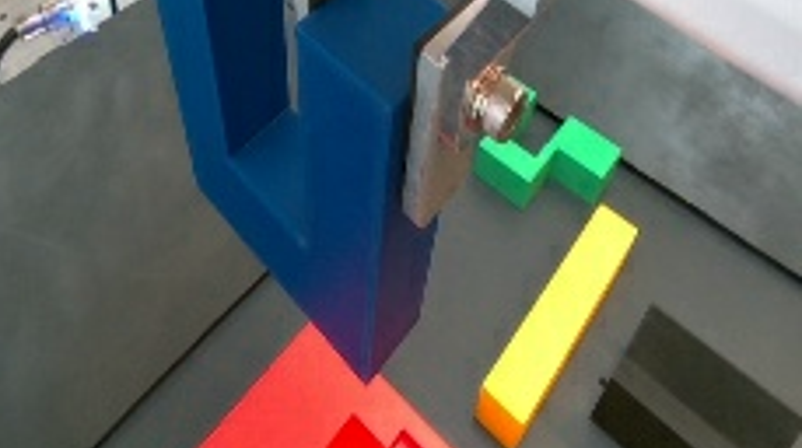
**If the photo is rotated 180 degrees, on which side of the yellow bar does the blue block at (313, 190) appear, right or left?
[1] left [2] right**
2

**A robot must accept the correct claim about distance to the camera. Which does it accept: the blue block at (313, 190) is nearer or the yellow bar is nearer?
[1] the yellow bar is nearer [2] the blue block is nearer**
2

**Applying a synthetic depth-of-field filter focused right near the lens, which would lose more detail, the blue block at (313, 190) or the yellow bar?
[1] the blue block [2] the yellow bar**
2

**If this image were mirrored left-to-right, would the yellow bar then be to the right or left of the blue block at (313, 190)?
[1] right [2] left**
2

